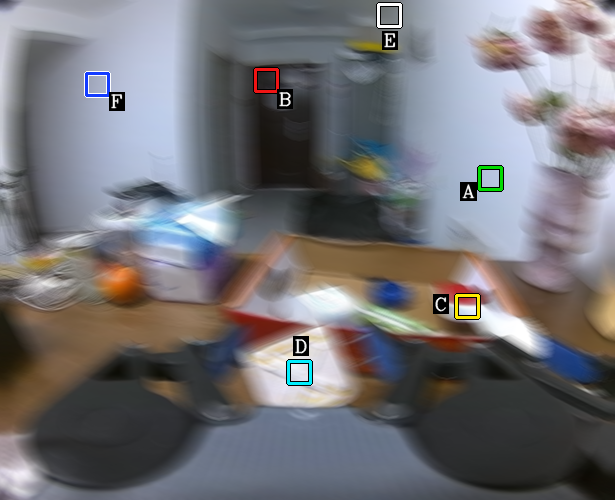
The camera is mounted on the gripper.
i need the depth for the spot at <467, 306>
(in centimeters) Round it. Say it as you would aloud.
Thirty centimetres
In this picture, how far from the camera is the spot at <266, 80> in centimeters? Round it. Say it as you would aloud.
Three hundred ninety-three centimetres
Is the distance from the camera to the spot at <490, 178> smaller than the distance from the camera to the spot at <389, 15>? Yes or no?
Yes
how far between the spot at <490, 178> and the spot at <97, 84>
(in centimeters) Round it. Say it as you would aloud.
Three hundred forty-four centimetres
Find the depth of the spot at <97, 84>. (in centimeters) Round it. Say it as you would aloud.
One hundred ninety-eight centimetres
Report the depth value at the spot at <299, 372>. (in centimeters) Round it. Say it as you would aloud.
Twelve centimetres
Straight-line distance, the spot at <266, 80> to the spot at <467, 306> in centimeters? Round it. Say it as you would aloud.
Four hundred sixty-nine centimetres
